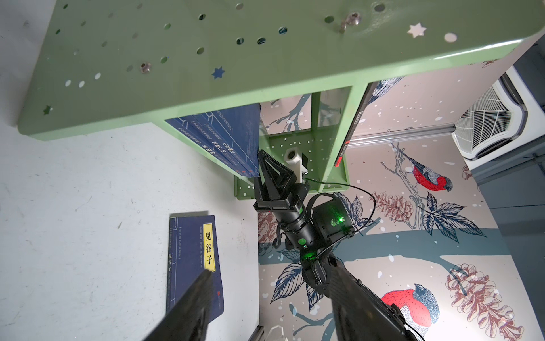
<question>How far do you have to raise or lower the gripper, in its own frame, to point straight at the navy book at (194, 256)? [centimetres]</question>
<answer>The up/down move of the end effector in its own frame that lines it up with the navy book at (194, 256) is 21.1 cm down.</answer>
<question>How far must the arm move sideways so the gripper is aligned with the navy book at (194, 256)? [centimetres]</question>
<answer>Roughly 14.1 cm left for the navy book at (194, 256).</answer>
